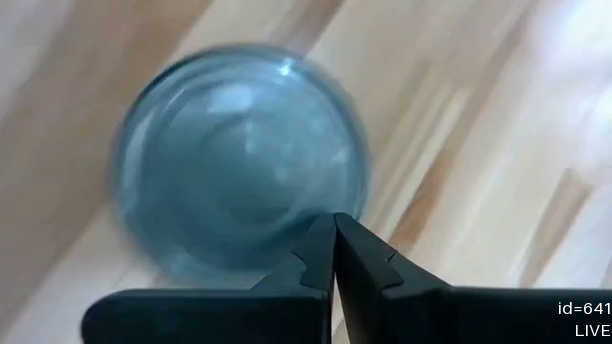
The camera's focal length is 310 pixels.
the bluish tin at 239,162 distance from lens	5 inches.
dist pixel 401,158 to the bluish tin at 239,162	3 inches.
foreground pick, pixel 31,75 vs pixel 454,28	Pixel 31,75.
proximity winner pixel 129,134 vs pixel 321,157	Pixel 129,134.
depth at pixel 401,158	6 inches.
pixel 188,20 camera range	5 inches.
